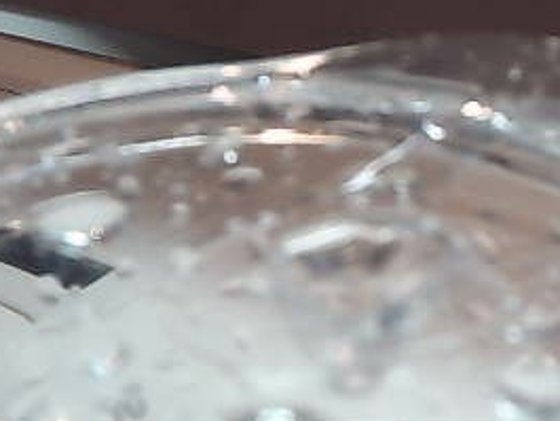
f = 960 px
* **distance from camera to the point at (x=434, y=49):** 0.324 meters
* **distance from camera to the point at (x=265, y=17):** 0.367 meters
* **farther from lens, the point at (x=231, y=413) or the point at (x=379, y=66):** The point at (x=379, y=66)
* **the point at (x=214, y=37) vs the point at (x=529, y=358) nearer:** The point at (x=529, y=358)
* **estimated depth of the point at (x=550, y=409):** 0.214 meters
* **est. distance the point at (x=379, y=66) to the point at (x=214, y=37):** 0.080 meters
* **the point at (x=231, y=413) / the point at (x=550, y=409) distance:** 0.074 meters
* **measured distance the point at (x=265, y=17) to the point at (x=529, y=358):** 0.184 meters
